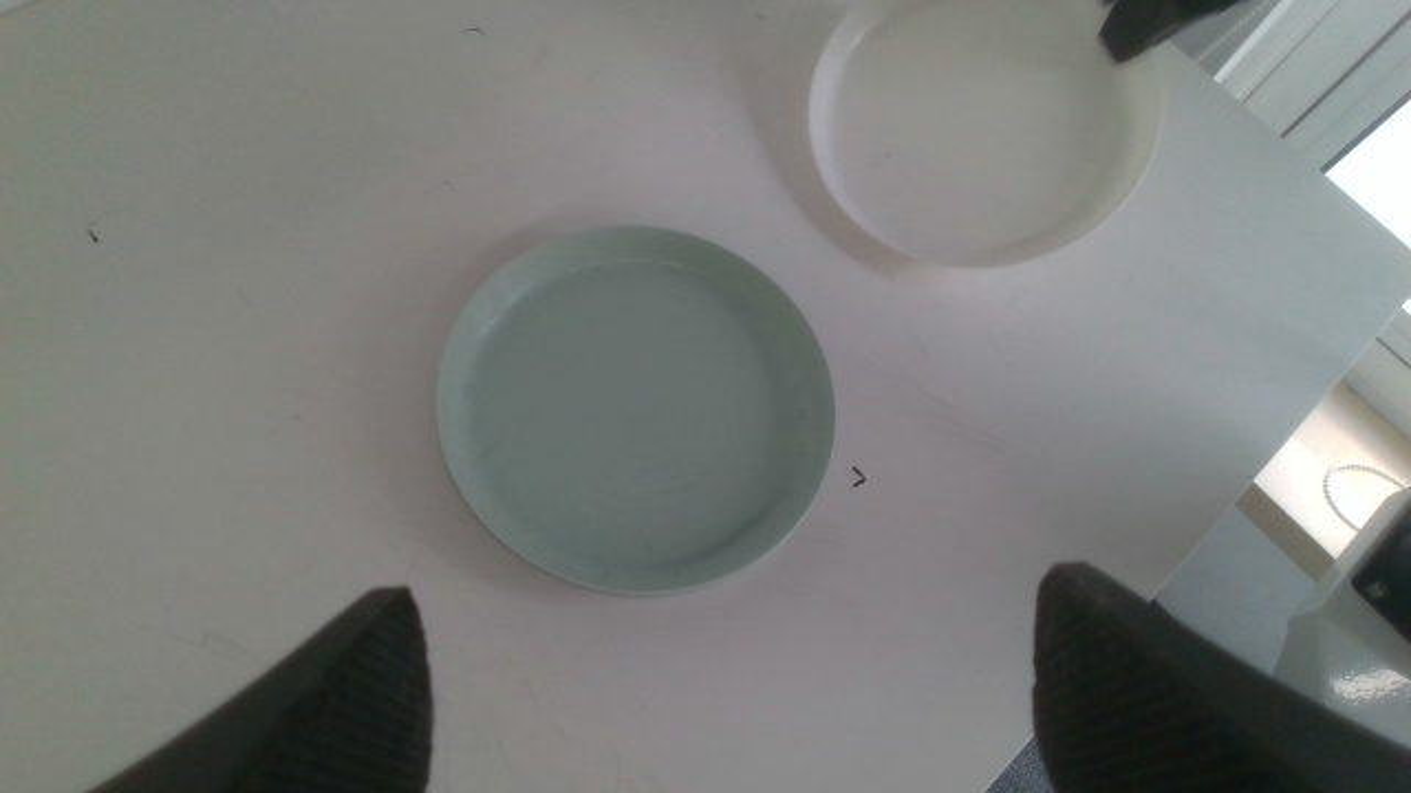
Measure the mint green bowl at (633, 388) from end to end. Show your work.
Real size ≈ 18.8 cm
Edges: (437, 410), (832, 410)
Size in pixels = 832 - 437 = 395 px
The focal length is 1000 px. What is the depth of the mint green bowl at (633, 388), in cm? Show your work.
Depth = focal length × real size / size in pixels = 1000 × 18.8 / 395 = 47.6 cm
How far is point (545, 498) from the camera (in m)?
0.461
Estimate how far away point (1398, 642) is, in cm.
43.0
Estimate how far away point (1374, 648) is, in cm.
43.0
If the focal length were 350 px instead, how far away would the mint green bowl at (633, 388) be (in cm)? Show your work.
Depth = focal length × real size / size in pixels = 350 × 18.8 / 395 = 16.7 cm
